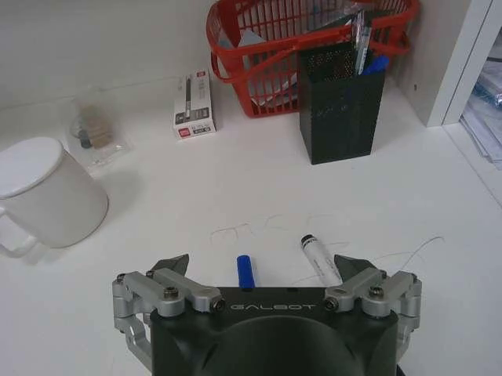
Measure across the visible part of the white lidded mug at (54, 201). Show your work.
Physical size: about 12.1 cm
Edges: (54, 139), (54, 247)
Size in pixels = 247 - 139 = 108 px
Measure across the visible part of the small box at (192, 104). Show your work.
Physical size: about 5.8 cm
Edges: (174, 106), (211, 102)
Size in pixels = sqrt((211 - 174)^2 + (106 - 102)^2) = 37 px
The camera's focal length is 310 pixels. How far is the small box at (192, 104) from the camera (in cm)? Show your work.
Distance = focal length * physical size / size in pixels = 310 * 5.8 / 37 = 48.6 cm
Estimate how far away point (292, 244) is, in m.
0.310
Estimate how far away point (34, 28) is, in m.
0.490
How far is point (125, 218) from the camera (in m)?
0.367
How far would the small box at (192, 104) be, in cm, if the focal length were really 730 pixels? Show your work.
Distance = focal length * physical size / size in pixels = 730 * 5.8 / 37 = 114.4 cm
